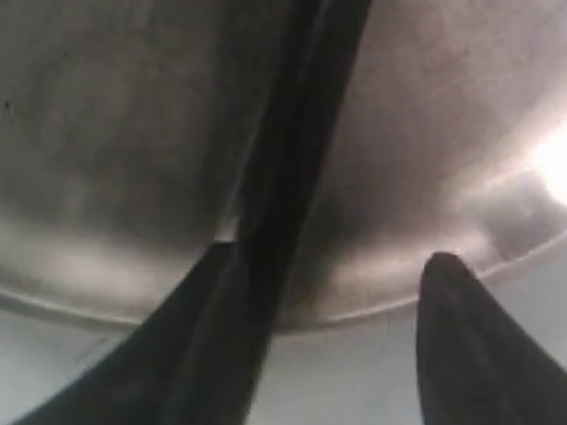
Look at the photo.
1. How far off is the spot at pixel x=426, y=191 from the spot at pixel x=398, y=109? Answer in mm. A rough figure will do. Number only.
20
2. What's the distance to the spot at pixel x=362, y=405 from the camera position? Answer in mm. A rough figure will do. Number only.
174
3. What is the depth value of the spot at pixel x=0, y=399? Answer in mm. A rough figure will do. Number only.
172
4. Determine whether the spot at pixel x=426, y=191 is positioned at a distance of less than 360 mm from the camera.
Yes.
5. what is distance of the spot at pixel x=50, y=232 to the camera
Answer in mm. A rough figure will do. Number only.
157
6. Please verify whether the lens is less than 360 mm from the spot at pixel x=398, y=109.
Yes.
7. If I'm looking through this camera, how far away is the spot at pixel x=365, y=323? Answer in mm. A rough figure will do. Number only.
168
